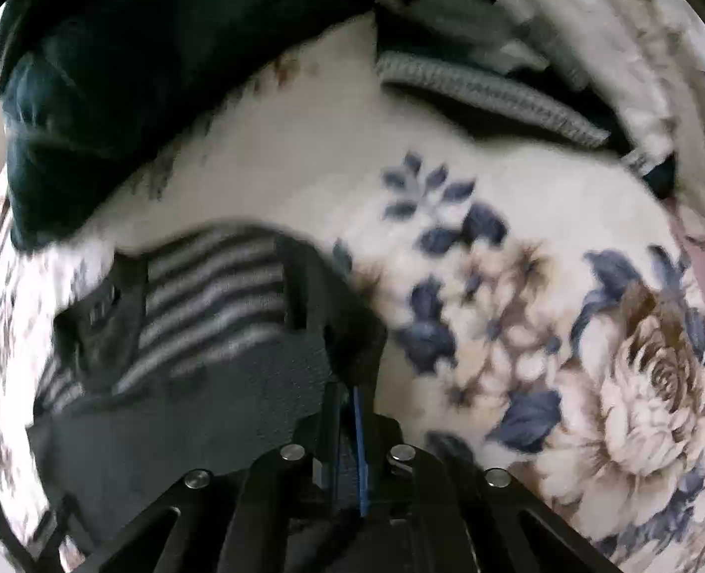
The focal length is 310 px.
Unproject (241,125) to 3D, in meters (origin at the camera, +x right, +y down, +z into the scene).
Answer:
(-0.099, -0.148, 0.239)

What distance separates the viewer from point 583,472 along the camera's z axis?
134mm

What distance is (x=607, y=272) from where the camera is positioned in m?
0.164

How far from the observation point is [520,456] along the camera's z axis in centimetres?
14.9

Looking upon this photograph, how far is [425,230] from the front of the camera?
7.53 inches

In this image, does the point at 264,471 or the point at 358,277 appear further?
the point at 358,277

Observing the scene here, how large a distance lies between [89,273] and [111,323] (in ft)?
0.347

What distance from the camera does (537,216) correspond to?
0.181 metres

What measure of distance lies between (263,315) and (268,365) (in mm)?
31

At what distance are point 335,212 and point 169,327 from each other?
14.6cm

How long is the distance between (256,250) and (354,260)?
0.215 feet

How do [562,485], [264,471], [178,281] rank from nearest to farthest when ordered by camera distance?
1. [264,471]
2. [562,485]
3. [178,281]

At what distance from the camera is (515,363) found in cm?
16.4

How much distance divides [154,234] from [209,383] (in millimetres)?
150

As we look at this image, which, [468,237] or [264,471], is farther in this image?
[468,237]

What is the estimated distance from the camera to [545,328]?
16.5 centimetres

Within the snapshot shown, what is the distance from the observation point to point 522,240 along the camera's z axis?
0.180 m

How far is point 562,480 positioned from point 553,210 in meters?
0.185

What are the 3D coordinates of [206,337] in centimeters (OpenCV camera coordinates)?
(-9.9, 3.3, 18.9)

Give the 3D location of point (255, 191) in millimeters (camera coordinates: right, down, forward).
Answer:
(-73, -74, 220)

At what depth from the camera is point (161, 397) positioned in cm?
18.4

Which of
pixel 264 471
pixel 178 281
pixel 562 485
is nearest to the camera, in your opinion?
pixel 264 471
